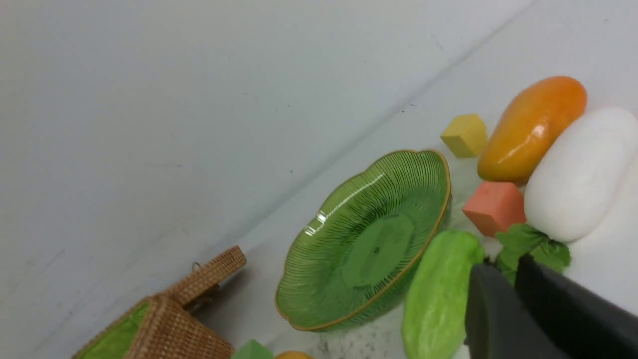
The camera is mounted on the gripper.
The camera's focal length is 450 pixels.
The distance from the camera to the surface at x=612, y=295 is 29.0 cm.
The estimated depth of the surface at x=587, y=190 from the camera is 31.9 cm.
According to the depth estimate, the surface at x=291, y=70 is 76.1 cm from the camera.
